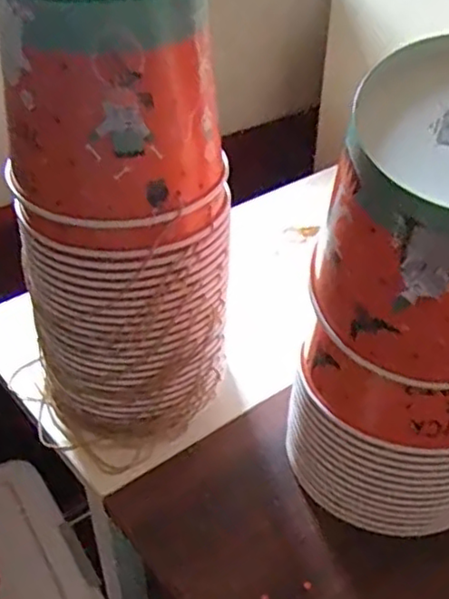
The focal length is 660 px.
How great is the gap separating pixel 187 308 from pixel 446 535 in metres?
0.26

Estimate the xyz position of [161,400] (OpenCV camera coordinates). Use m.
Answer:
(-0.054, 0.086, 0.552)

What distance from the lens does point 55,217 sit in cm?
45.3

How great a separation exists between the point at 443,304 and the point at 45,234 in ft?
0.88

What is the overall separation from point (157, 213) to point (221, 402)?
22.1 cm

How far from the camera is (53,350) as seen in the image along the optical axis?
1.781ft

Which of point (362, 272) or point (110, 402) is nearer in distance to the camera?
point (362, 272)

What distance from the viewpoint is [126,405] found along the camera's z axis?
549mm

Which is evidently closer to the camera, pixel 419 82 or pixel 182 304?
pixel 419 82

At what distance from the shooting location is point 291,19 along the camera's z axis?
1055 millimetres

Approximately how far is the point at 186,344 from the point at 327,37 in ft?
2.55

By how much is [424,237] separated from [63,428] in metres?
0.37

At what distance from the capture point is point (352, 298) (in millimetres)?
395

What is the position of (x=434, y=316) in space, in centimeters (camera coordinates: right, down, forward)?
(11.5, 1.0, 36.5)

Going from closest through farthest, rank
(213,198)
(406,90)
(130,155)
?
(406,90)
(130,155)
(213,198)

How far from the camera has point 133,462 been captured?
21.33 inches

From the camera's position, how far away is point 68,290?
1.615 ft

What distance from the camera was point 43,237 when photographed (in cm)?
47.2

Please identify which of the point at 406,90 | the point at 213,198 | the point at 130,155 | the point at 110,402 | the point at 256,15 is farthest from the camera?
the point at 256,15

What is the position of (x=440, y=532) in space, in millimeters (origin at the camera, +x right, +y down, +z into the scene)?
(163, 176, 491)

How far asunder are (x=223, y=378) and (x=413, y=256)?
288 mm

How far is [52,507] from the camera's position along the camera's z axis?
1072 mm

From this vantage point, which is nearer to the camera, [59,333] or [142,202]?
[142,202]
